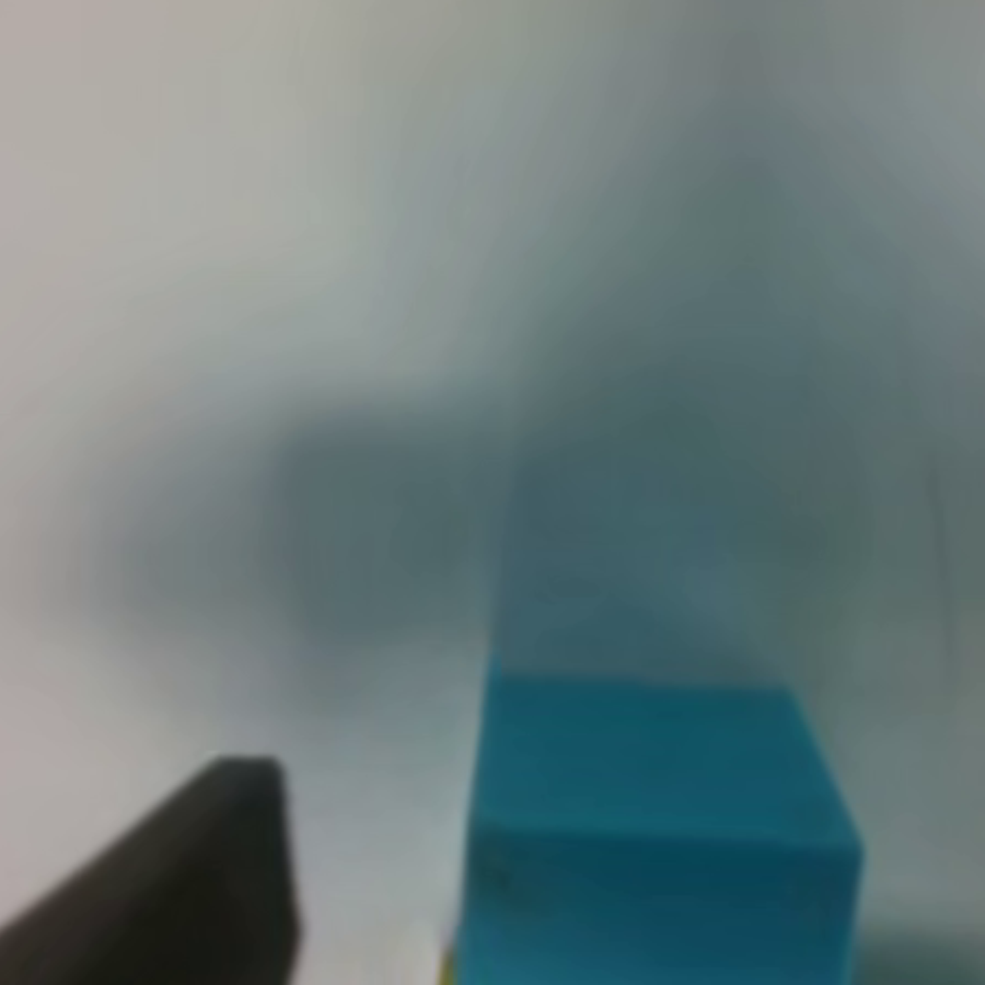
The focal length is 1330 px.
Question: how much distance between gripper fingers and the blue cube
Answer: 0.7 cm

